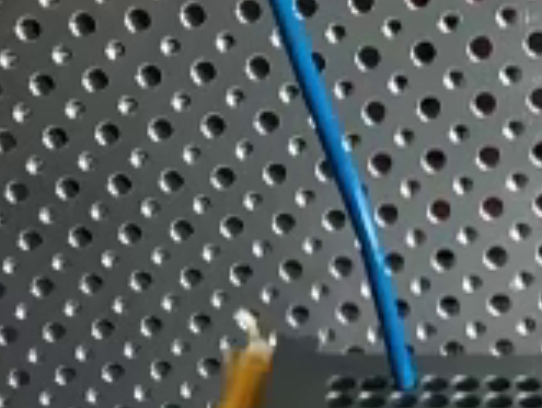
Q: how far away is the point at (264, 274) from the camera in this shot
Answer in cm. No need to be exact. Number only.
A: 39
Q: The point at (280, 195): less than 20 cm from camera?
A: No
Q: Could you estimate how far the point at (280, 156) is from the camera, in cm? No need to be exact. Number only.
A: 37
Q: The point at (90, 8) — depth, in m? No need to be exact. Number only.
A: 0.37
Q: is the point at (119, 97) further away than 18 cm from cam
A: Yes
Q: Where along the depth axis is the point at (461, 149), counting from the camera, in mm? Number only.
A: 358
